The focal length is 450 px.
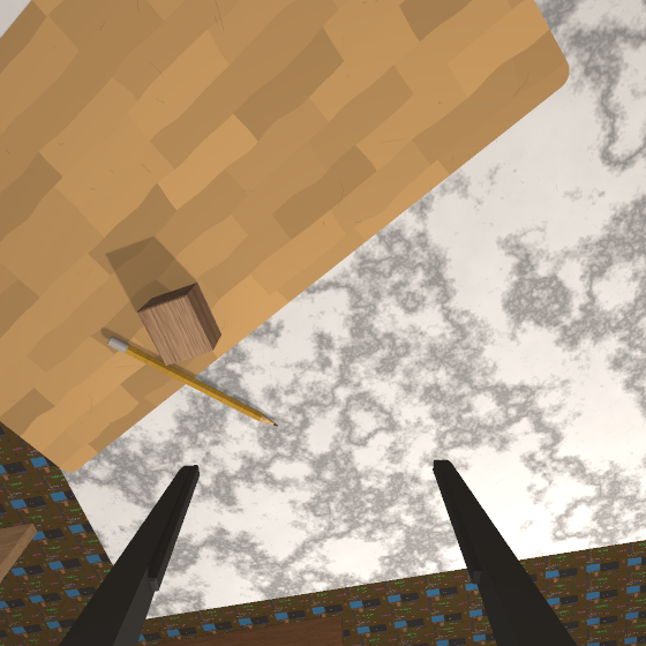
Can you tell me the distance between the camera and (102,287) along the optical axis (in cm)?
33.5

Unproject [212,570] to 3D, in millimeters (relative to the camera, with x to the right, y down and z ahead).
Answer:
(-109, 244, 444)

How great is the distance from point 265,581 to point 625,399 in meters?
0.372

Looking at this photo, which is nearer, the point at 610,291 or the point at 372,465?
the point at 610,291

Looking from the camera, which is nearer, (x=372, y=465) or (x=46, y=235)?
(x=46, y=235)

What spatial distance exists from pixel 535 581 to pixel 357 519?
1741 mm

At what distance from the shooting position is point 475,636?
6.086ft

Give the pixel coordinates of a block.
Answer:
(180, 324)

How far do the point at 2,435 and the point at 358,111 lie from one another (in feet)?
5.536

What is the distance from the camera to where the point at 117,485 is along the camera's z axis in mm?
405

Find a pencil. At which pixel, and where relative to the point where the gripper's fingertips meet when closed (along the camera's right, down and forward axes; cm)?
(187, 380), offset (-10.5, 0.1, 21.8)

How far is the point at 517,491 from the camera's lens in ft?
1.338

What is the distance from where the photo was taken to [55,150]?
0.300m

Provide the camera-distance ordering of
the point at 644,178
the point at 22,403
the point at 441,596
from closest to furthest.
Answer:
1. the point at 644,178
2. the point at 22,403
3. the point at 441,596

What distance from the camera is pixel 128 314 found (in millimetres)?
343

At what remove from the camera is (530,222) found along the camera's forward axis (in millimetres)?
318

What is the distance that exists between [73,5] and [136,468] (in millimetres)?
344

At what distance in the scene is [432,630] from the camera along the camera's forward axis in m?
1.842

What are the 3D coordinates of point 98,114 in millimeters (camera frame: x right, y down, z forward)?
(-145, -135, 292)
